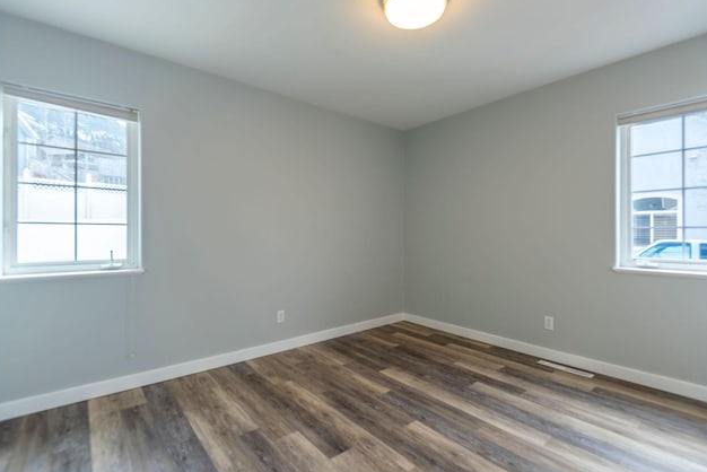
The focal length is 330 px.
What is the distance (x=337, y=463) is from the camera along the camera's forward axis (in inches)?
65.8

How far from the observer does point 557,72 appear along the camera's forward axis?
2.76m

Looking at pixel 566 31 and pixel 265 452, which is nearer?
pixel 265 452

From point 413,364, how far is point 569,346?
53.7 inches

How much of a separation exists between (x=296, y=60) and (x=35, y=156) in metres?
1.92

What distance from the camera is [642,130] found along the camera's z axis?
8.50 ft

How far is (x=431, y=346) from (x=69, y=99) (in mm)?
3615

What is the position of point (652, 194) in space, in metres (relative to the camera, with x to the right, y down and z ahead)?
(2.31, -0.32, 2.55)

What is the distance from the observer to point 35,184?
86.8 inches

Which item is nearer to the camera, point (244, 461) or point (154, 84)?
point (244, 461)

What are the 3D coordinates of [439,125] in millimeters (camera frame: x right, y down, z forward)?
(1025, -1304, 3907)

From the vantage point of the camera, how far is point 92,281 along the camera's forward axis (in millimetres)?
2322

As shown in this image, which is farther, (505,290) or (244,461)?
(505,290)

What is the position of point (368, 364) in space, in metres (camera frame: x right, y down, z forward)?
(0.14, 1.14, 2.93)

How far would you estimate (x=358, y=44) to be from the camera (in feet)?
7.74

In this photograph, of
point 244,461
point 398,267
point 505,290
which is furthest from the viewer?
point 398,267

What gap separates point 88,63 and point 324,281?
2634 mm

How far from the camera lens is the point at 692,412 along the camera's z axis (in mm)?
2112

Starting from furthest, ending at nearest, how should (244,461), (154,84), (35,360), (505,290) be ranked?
(505,290) > (154,84) > (35,360) > (244,461)

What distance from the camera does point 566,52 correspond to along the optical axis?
2.45m

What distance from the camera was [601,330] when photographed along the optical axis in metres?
2.71

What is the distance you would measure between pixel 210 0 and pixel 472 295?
11.1 ft

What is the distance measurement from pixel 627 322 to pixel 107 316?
12.8ft
